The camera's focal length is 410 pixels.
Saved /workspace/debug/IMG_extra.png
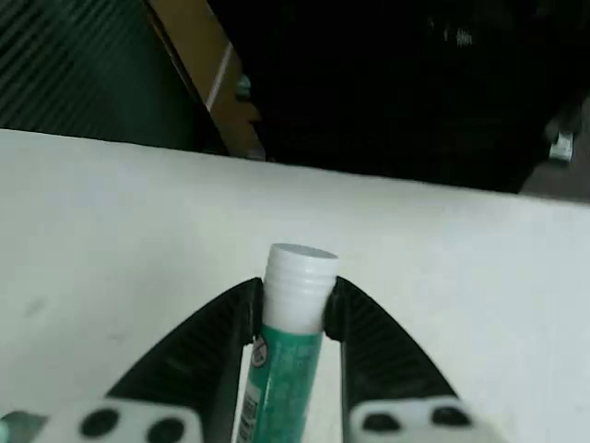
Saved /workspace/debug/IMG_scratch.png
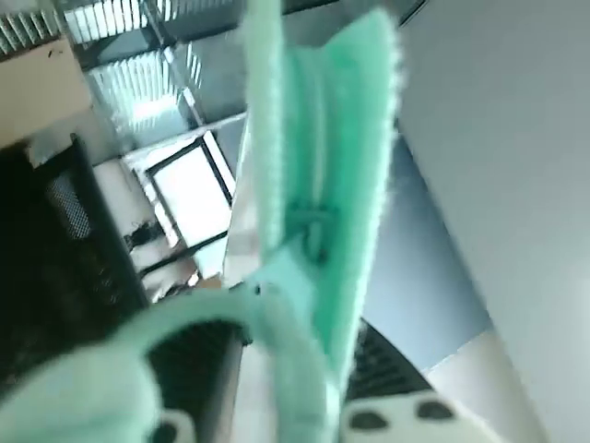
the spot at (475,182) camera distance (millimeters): 1718
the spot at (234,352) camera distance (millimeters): 101
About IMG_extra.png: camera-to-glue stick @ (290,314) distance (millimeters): 130
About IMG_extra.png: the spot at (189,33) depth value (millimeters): 1122
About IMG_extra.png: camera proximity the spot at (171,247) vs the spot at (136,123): spot at (171,247)
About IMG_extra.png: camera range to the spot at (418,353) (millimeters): 100
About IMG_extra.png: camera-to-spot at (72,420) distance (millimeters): 73
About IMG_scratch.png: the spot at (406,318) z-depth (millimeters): 2066
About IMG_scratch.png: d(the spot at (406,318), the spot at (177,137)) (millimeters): 1382
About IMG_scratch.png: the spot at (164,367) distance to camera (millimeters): 92
